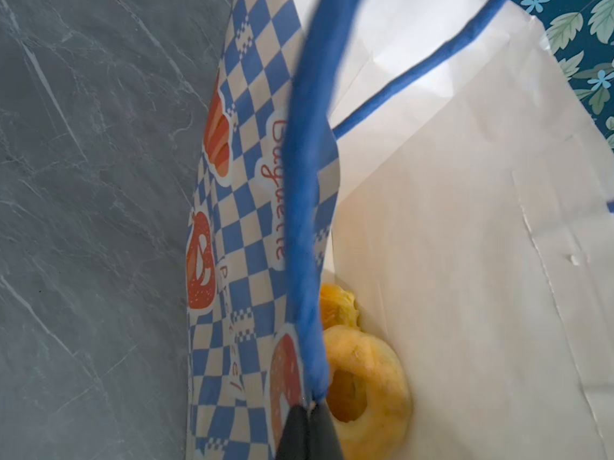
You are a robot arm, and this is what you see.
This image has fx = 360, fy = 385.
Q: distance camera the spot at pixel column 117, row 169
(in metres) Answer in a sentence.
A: From where the picture was taken, the spot at pixel column 117, row 169 is about 0.358 meters away.
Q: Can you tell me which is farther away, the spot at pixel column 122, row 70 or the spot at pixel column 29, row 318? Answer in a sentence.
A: Of the spot at pixel column 122, row 70 and the spot at pixel column 29, row 318, the one farther from the camera is the spot at pixel column 122, row 70.
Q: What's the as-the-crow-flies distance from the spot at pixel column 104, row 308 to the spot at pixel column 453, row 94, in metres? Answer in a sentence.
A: A string stretched from the spot at pixel column 104, row 308 to the spot at pixel column 453, row 94 would measure 0.315 meters.
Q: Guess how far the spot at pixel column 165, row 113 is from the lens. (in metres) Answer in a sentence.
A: By my estimate, the spot at pixel column 165, row 113 is 0.396 meters from the camera.
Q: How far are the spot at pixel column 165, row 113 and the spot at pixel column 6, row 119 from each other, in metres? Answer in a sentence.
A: In the real scene, the spot at pixel column 165, row 113 and the spot at pixel column 6, row 119 are separated by 0.138 meters, point to point.
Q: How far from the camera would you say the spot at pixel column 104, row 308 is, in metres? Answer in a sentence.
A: The camera is separated from the spot at pixel column 104, row 308 by 0.317 meters.
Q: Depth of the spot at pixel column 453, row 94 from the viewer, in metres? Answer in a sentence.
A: The estimated depth of the spot at pixel column 453, row 94 from the camera is 0.217 meters.
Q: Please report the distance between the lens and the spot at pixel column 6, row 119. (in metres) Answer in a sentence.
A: Seen from the camera, the spot at pixel column 6, row 119 lies at a depth of 0.334 meters.
